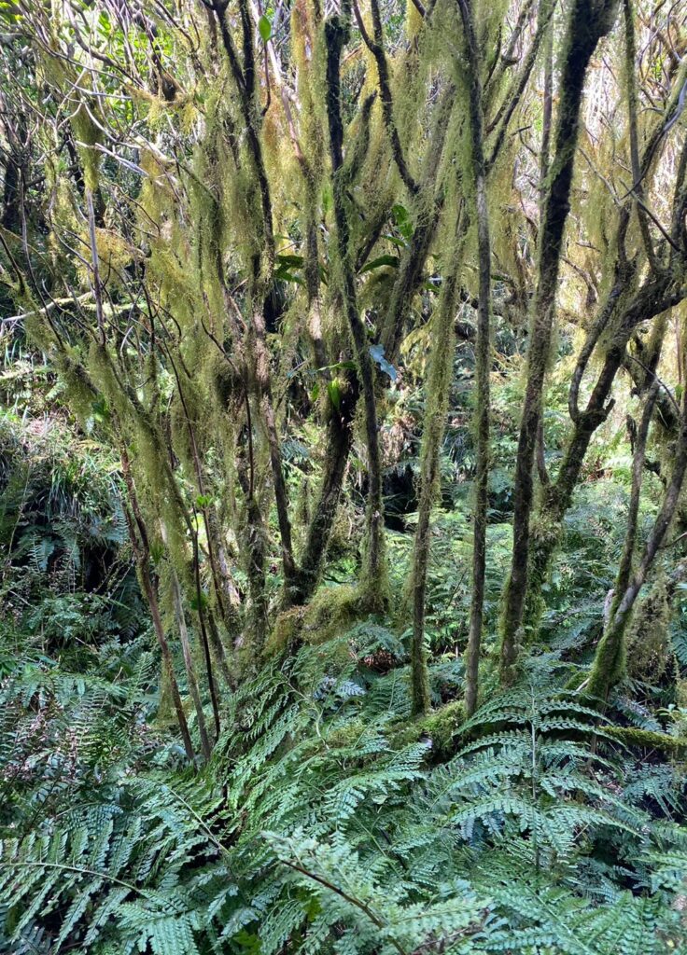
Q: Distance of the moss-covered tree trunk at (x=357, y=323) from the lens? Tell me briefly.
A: 9.9 ft or so.
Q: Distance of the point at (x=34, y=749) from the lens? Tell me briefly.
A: 9.4 ft or so.
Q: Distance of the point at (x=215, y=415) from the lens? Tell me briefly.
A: 11.3 ft or so.
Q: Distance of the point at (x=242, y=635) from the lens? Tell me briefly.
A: 11.3 ft or so.
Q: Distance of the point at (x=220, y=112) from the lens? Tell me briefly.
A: 10.6 ft or so.
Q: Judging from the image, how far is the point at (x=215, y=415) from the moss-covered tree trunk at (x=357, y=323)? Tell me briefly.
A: Approximately 3.0 ft.
